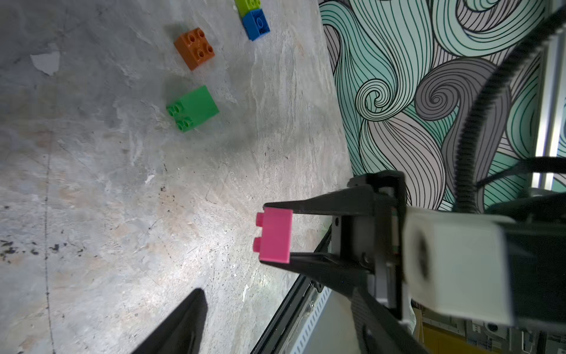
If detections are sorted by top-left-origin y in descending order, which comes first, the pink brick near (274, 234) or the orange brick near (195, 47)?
the pink brick
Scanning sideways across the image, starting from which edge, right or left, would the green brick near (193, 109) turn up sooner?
left
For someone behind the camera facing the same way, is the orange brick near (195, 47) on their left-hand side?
yes
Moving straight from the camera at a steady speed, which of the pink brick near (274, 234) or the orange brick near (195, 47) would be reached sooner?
the pink brick
